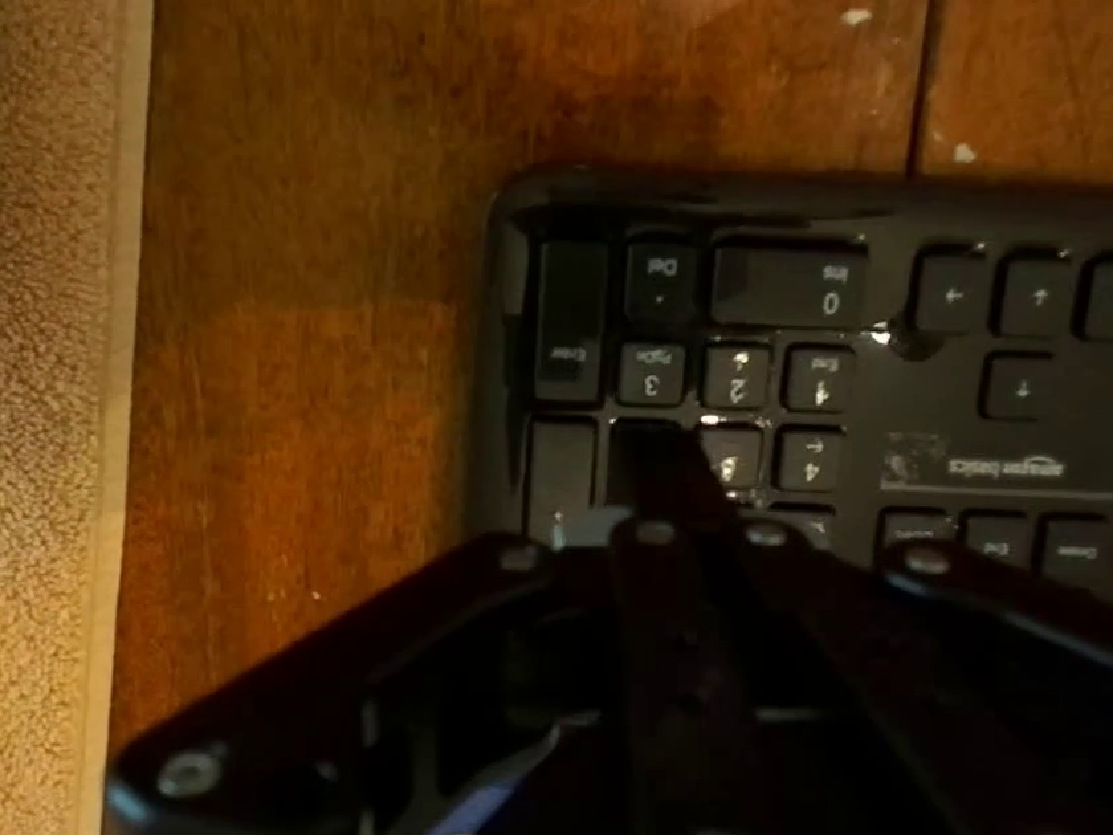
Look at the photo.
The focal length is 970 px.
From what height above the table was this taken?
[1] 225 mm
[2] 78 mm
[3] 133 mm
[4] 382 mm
[1] 225 mm

